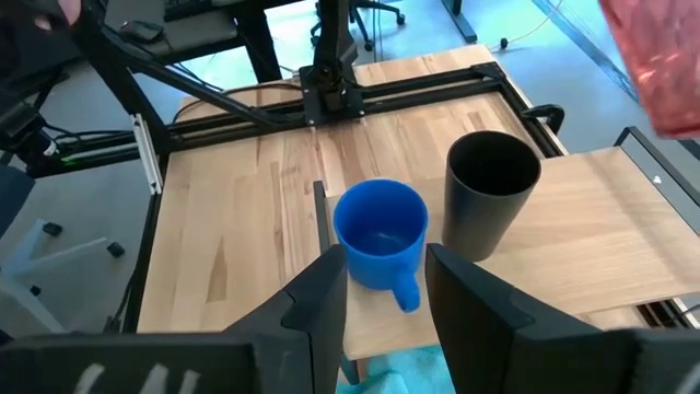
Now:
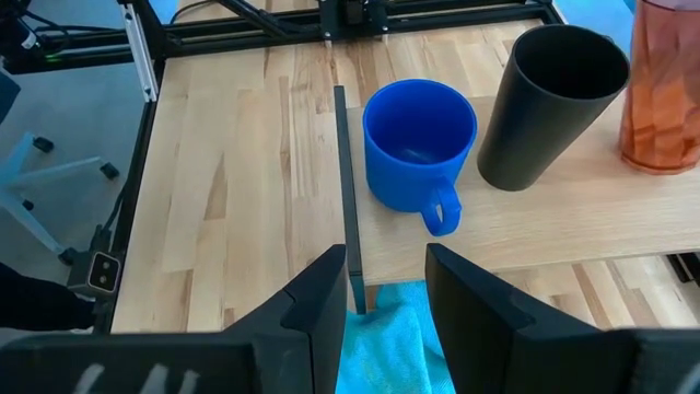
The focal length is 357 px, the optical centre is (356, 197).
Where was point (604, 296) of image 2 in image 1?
hidden
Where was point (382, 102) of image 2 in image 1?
[348, 203]
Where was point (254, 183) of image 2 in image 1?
[251, 263]
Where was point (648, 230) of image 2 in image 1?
[595, 288]
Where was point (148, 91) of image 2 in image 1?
[153, 184]
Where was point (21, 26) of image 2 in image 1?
[43, 137]
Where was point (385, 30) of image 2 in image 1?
[362, 114]
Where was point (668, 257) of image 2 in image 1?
[637, 304]
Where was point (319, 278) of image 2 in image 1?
on the gripper
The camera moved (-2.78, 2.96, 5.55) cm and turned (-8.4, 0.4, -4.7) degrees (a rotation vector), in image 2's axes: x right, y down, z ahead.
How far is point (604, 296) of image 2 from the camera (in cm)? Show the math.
In image 1: hidden, so can't triangulate
Depth by eye ≈ 43.4 cm
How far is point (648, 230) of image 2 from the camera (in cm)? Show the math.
In image 1: (595, 288)
Lens distortion: small
With the camera's turn undone = (595, 288) rotated by (8.4, -0.4, 4.7) degrees = (579, 252)
Parallax in x = 579 − 648 = -69 px
Pixels from centre = 579 − 356 = 223 px
Depth = (focal length × move right − pixels from centre × move ahead) / parallax = (357 × (-2.78) − 223 × 5.55) / (-69) = (-992.46 − 1237.65) / (-69) = -2230.11 / (-69) = 32.3 cm
